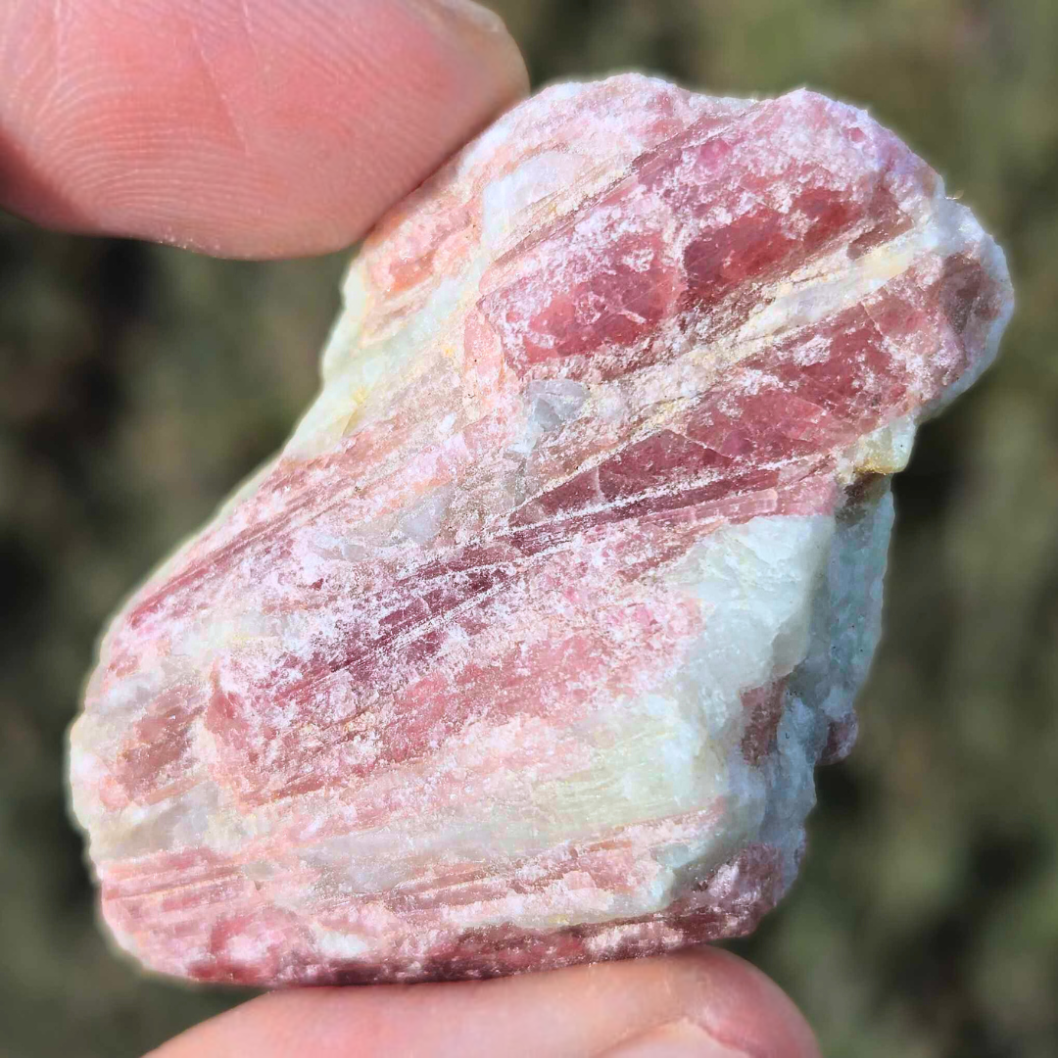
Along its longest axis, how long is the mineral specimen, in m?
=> 0.044 m
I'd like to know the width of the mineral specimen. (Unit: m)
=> 0.025 m
